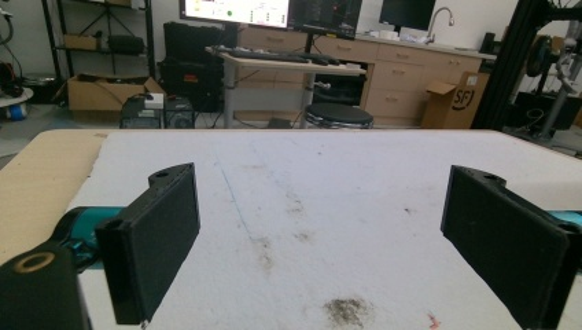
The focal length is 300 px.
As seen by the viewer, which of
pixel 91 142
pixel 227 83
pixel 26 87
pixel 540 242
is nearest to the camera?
pixel 540 242

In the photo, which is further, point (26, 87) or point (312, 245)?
point (26, 87)

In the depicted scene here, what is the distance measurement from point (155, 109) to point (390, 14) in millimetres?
2685

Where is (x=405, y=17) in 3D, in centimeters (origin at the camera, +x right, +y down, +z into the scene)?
(120.1, -155.3, 311.3)

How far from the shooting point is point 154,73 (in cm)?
270.5

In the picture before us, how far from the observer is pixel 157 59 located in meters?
2.842

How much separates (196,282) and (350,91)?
2.988m

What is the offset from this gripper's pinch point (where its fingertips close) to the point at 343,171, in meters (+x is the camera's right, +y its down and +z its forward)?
(0.058, 0.000, 0.270)

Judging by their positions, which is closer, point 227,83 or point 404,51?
point 227,83

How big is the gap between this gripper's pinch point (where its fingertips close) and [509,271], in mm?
63

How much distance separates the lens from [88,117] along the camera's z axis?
7.273 feet

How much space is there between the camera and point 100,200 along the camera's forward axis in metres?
0.265

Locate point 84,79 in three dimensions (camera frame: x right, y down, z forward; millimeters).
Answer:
(-1602, -666, 2288)

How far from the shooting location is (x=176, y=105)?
1667mm

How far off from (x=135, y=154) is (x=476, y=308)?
14.40 inches

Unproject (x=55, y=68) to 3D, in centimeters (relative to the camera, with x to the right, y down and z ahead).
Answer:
(-197.0, -81.0, 246.9)

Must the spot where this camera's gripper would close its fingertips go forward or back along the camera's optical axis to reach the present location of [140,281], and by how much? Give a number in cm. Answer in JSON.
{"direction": "back", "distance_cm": 5.1}

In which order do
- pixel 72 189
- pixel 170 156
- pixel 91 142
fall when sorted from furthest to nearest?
pixel 91 142 > pixel 170 156 > pixel 72 189

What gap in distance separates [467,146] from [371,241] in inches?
16.41

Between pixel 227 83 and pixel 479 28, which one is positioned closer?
pixel 227 83

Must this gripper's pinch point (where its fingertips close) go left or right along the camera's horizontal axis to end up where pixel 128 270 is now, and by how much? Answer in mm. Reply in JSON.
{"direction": "left", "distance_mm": 43}

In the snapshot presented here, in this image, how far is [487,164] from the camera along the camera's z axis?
0.478 m

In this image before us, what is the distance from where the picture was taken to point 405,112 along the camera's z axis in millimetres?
3234

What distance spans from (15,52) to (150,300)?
133.96 inches

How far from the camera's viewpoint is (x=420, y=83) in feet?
10.286

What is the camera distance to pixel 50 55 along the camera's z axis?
252.1 cm

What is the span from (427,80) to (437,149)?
3.006 meters
